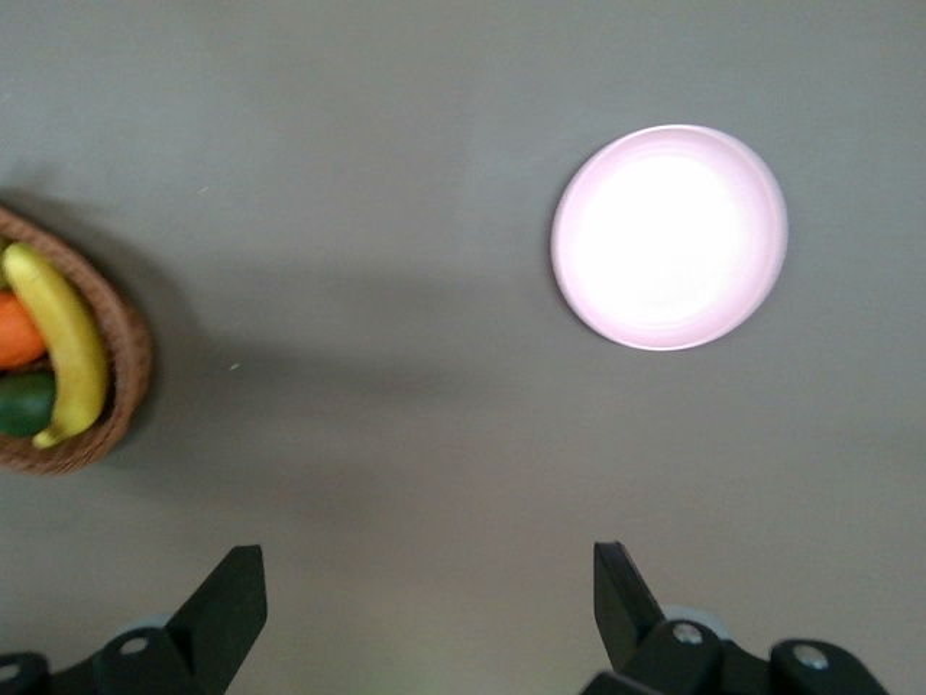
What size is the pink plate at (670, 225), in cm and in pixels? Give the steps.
True span ~ 21.0 cm
Edge pixels: (551, 237), (786, 237)
Span in pixels = 786 - 551 = 235 px
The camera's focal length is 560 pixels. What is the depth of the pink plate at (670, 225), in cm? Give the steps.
Distance from the camera = focal length * true span / span in pixels = 560 * 21.0 / 235 = 50.0 cm
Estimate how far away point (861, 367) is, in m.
0.528
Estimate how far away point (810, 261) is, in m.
0.512
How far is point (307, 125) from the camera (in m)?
0.527
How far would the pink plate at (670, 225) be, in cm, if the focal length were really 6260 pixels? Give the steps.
Distance from the camera = focal length * true span / span in pixels = 6260 * 21.0 / 235 = 559.4 cm
